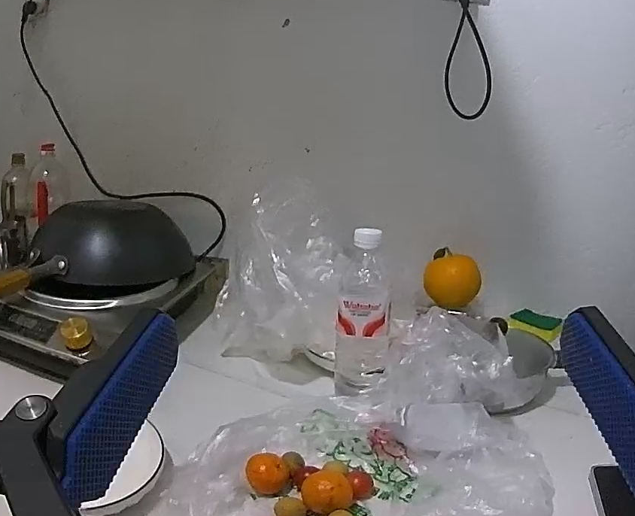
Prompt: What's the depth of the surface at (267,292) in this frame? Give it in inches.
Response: Roughly 23.0 inches

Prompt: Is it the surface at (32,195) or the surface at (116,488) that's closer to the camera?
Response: The surface at (116,488)

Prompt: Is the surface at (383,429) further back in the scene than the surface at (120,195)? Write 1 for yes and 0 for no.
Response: 0

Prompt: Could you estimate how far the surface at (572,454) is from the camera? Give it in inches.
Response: Roughly 17.1 inches

